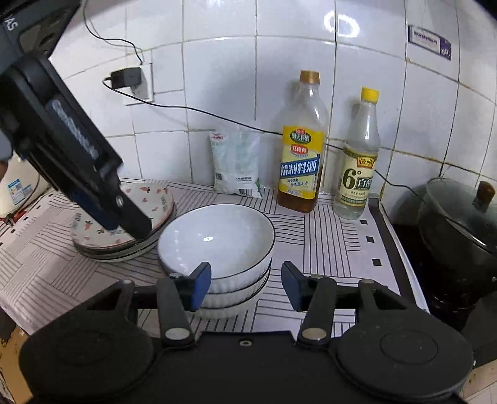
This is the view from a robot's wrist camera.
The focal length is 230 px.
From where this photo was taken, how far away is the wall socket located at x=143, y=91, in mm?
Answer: I'd say 436 mm.
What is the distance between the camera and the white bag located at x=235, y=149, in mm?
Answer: 444 mm from the camera.
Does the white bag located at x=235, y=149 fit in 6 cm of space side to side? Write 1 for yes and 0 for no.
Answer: 0
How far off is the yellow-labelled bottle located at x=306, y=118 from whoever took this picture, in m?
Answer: Close to 0.357 m.
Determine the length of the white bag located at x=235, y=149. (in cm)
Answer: 13.0 cm, roughly.
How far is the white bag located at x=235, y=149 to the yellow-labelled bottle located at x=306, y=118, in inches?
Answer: Just about 6.0 in.
